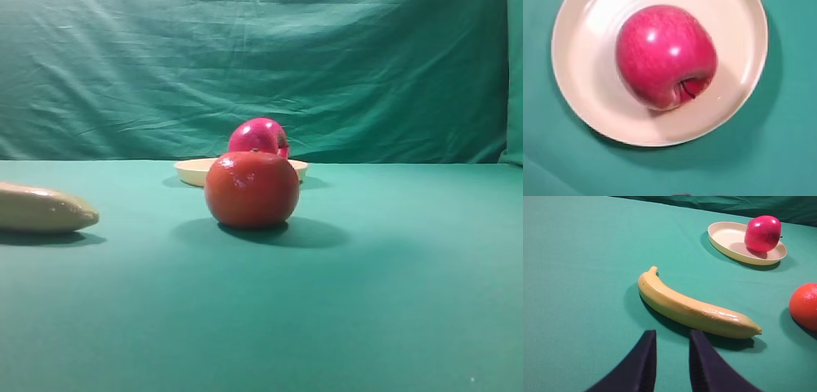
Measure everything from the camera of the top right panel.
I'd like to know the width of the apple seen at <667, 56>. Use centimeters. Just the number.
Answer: 6.8
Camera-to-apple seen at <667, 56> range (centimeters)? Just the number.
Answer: 30.2
